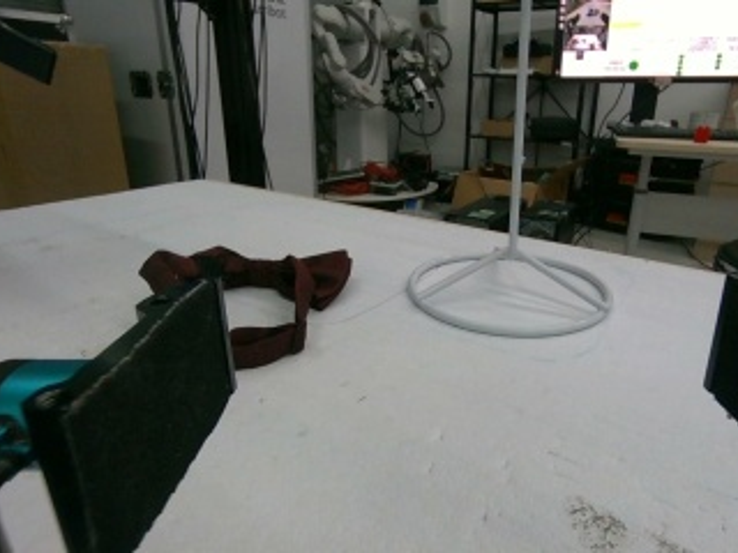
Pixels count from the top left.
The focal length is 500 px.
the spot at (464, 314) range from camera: 305 mm
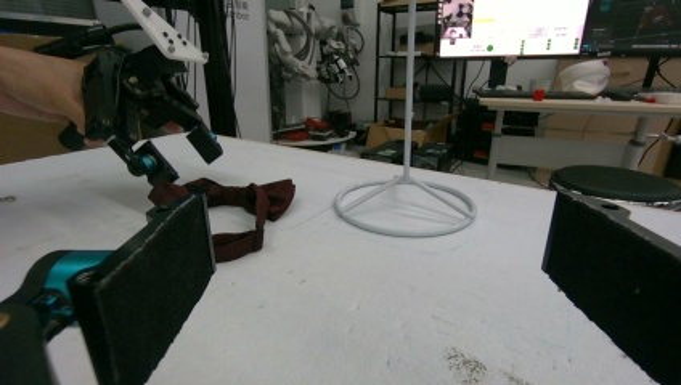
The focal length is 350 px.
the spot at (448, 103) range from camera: 2867 mm
